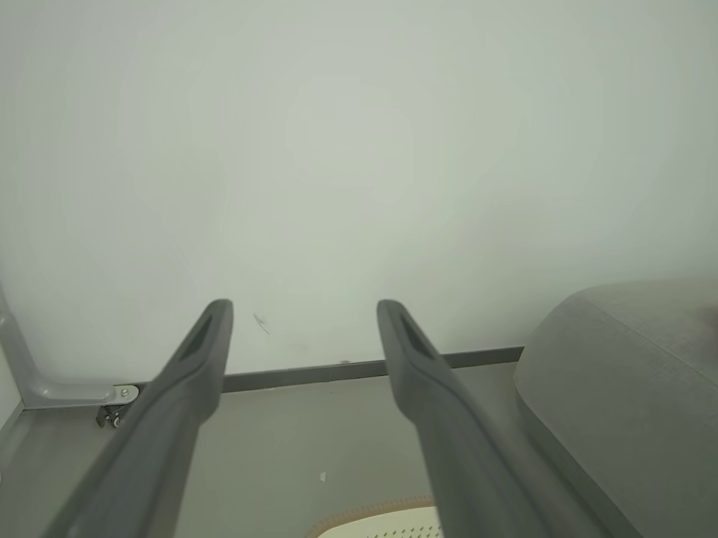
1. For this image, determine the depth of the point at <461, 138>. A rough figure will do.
The point at <461, 138> lies at roughly 65 centimeters from the camera.
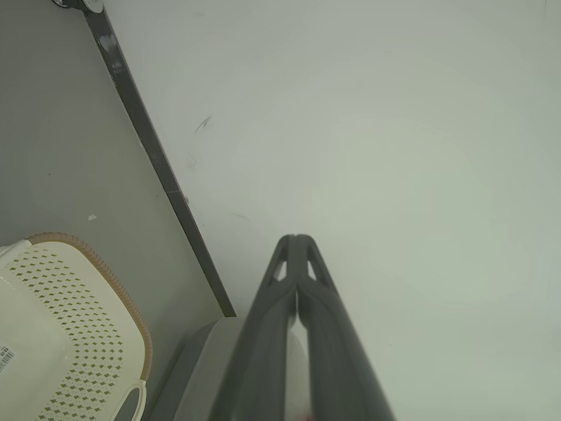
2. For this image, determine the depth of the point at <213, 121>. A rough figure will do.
The point at <213, 121> lies at roughly 65 centimeters from the camera.
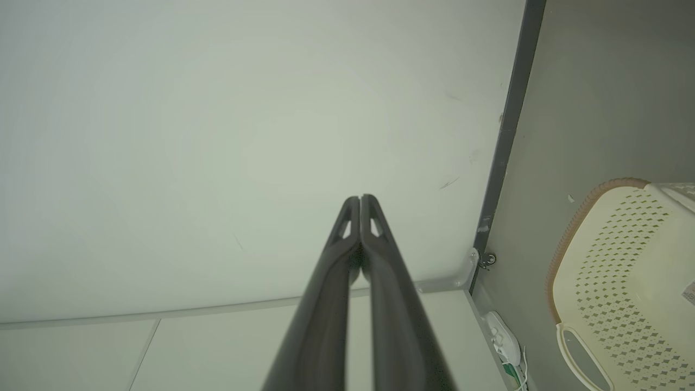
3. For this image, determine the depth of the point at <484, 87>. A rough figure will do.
The point at <484, 87> lies at roughly 63 centimeters from the camera.
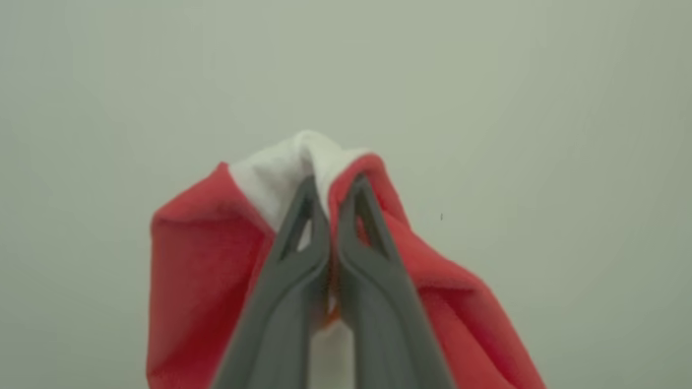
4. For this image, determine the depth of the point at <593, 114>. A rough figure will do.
The point at <593, 114> lies at roughly 53 centimeters from the camera.
